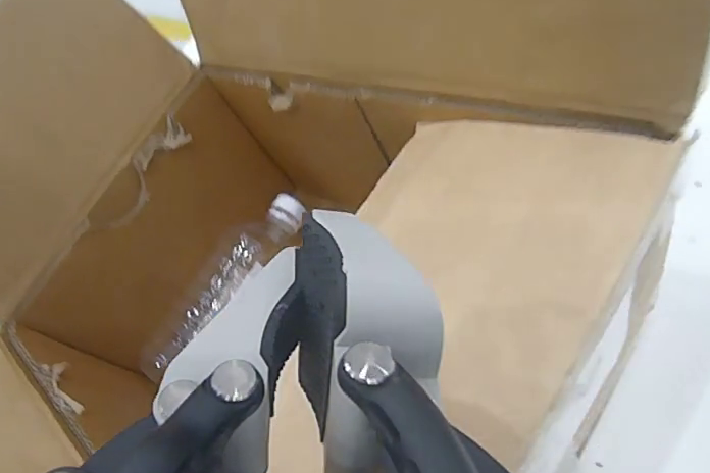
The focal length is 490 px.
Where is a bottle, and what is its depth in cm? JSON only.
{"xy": [256, 242], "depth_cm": 41.8}
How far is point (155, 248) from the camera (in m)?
0.381
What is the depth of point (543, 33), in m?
0.177
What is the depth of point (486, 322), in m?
0.168
